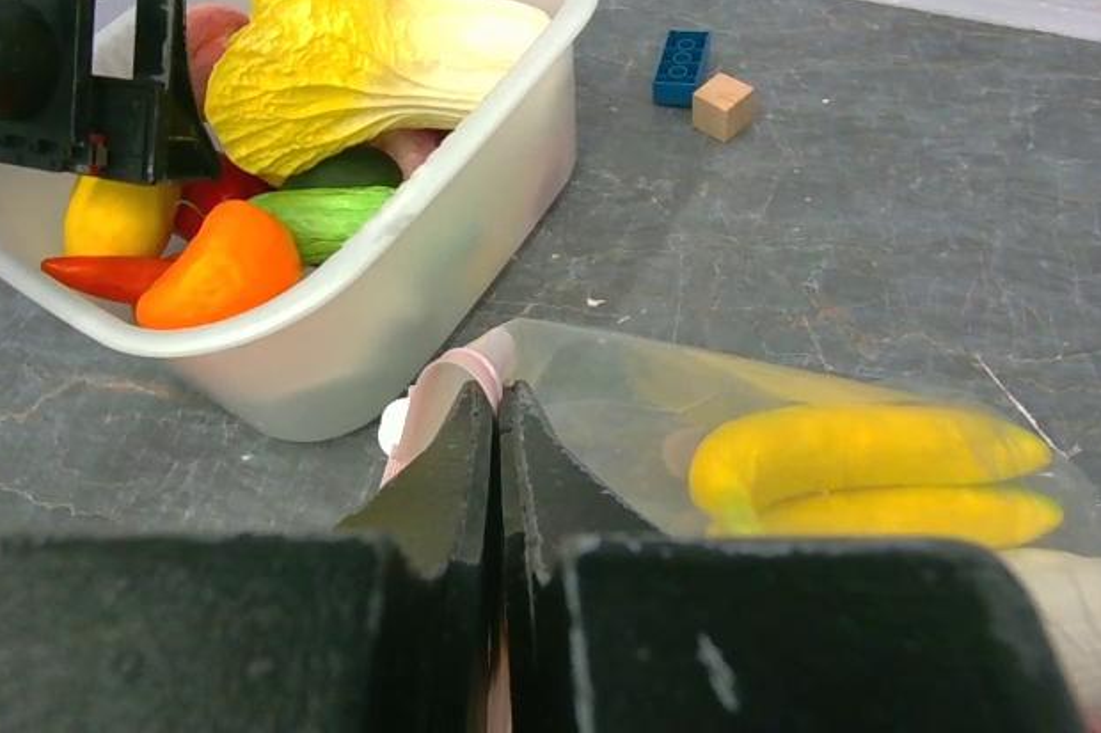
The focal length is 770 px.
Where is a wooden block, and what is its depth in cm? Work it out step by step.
Location: (727, 98)
Edge pixels: (694, 94), (752, 121)
Size in the image = √((752 - 694)² + (121 - 94)²) = 64 px
True size ≈ 4.5 cm
Distance = focal length × true size / size in the image = 770 × 4.5 / 64 = 54.1 cm
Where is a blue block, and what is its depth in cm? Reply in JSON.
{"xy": [679, 77], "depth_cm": 54.9}
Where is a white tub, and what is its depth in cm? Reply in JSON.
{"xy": [308, 361], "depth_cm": 35.8}
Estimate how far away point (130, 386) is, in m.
0.50
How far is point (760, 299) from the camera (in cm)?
45.1
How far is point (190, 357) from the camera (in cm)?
31.9
